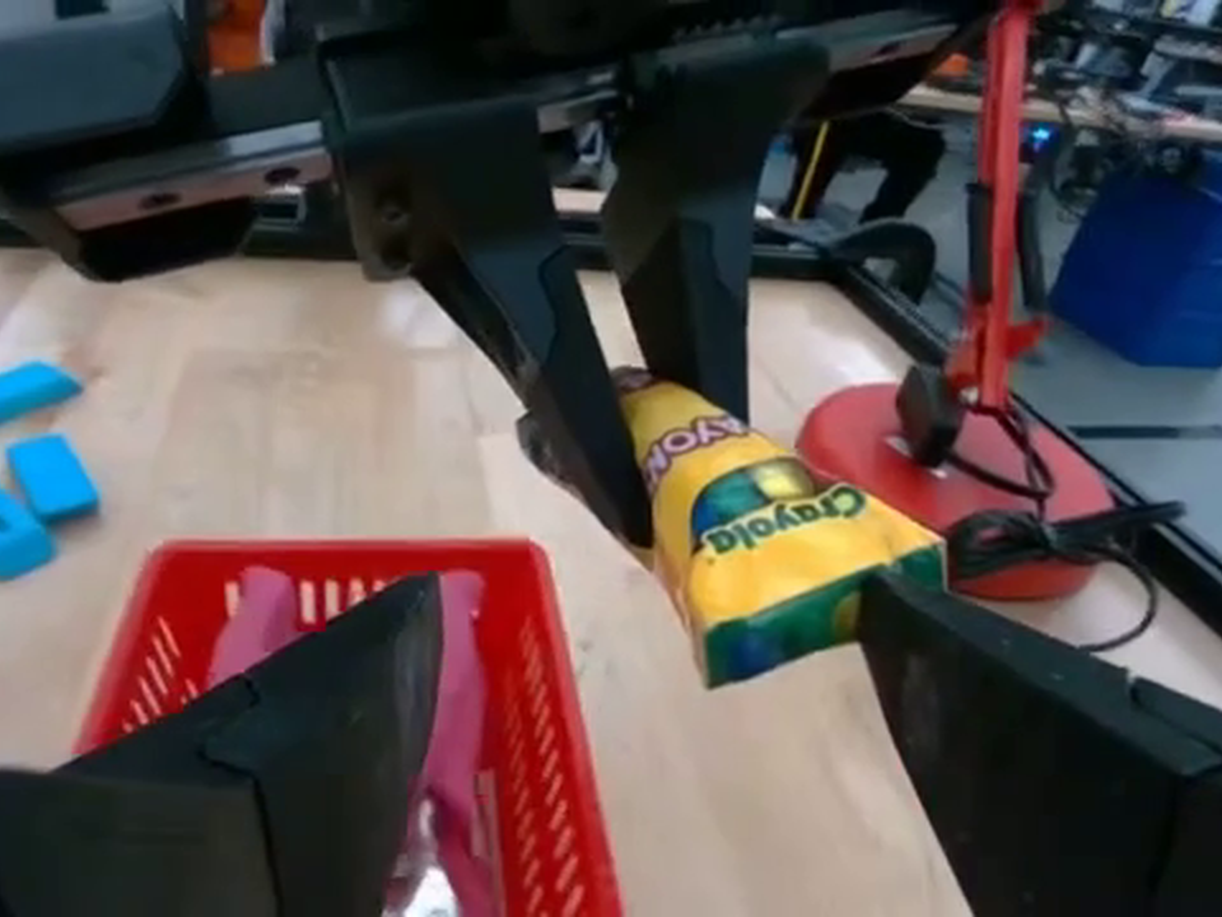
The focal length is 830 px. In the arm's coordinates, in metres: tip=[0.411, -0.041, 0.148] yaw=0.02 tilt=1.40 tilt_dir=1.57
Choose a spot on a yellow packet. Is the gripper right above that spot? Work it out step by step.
Yellow packet: at (777, 538)
Spot straight below the gripper: (651, 601)
Offset right in the picture ≈ 0.014 m
Offset up in the picture ≈ -0.001 m
Picture right, in the arm's axes = (cos(yaw), sin(yaw)) = (cos(0.02), sin(0.02)) = (1.000, 0.020)
Picture up, in the arm's axes = (-sin(yaw), cos(yaw)) = (-0.020, 1.000)
Move = offset right × picture right + offset up × picture up = 0.014 × (1.000, 0.020) + (-0.001) × (-0.020, 1.000) = (0.014, -0.001) m
New position = tip + move = (0.411, -0.041) + (0.014, -0.001) = (0.425, -0.042) m
Length of the move = √(0.014² + (-0.001)²) = 0.014 m
Lined up (within 0.02 m)? 0.014 < 0.02, so yes
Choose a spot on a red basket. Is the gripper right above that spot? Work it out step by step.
Red basket: at (538, 793)
Spot straight below the gripper: (651, 601)
Offset right in the picture ≈ -0.008 m
Offset up in the picture ≈ 0.047 m (as if seen from straight overhead; perspective puts the point's pixel below the landing spot)
Picture right, in the arm's axes = (cos(yaw), sin(yaw)) = (cos(0.02), sin(0.02)) = (1.000, 0.020)
Picture up, in the arm's axes = (-sin(yaw), cos(yaw)) = (-0.020, 1.000)
Move = offset right × picture right + offset up × picture up = -0.008 × (1.000, 0.020) + 0.047 × (-0.020, 1.000) = (-0.009, 0.047) m
New position = tip + move = (0.411, -0.041) + (-0.009, 0.047) = (0.402, 0.006) m
Length of the move = √((-0.009)² + 0.047²) = 0.048 m
Lined up (within 0.02 m)? 0.048 ≥ 0.02, so no
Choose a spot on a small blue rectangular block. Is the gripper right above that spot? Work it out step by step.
Small blue rectangular block: at (52, 480)
Spot straight below the gripper: (651, 601)
Offset right in the picture ≈ -0.200 m
Offset up in the picture ≈ 0.184 m
Picture right, in the arm's axes = (cos(yaw), sin(yaw)) = (cos(0.02), sin(0.02)) = (1.000, 0.020)
Picture up, in the arm's axes = (-sin(yaw), cos(yaw)) = (-0.020, 1.000)
Move = offset right × picture right + offset up × picture up = -0.200 × (1.000, 0.020) + 0.184 × (-0.020, 1.000) = (-0.204, 0.180) m
New position = tip + move = (0.411, -0.041) + (-0.204, 0.180) = (0.207, 0.139) m
Length of the move = √((-0.204)² + 0.180²) = 0.272 m
Lined up (within 0.02 m)? 0.272 ≥ 0.02, so no
